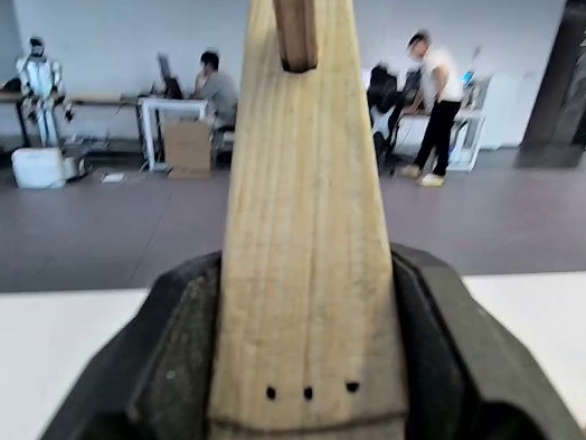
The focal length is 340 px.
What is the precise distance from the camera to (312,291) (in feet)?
0.249

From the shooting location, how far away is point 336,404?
65mm

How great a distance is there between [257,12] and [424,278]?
0.336 ft

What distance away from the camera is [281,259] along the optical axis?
0.081 metres

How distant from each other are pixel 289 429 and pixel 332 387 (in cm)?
1.2

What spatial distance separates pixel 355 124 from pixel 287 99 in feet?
0.070

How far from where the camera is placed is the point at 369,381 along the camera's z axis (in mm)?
66

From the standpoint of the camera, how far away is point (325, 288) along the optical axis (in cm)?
7.6

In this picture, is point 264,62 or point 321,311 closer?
point 321,311

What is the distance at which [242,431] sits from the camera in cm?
6.5

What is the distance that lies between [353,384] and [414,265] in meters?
0.028

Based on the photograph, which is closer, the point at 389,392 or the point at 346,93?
the point at 389,392

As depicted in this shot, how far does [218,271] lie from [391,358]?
0.044 metres

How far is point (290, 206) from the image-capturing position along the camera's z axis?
0.285 feet

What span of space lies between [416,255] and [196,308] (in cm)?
5.1

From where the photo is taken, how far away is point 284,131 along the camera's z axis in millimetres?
97

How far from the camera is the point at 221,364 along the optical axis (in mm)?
71

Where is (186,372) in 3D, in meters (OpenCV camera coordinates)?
(-0.020, 0.029, 0.062)

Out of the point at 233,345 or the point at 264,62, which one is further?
the point at 264,62

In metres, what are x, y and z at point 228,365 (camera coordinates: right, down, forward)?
(-0.014, 0.031, 0.071)

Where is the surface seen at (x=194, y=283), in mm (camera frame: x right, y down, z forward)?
(-21, 14, 71)
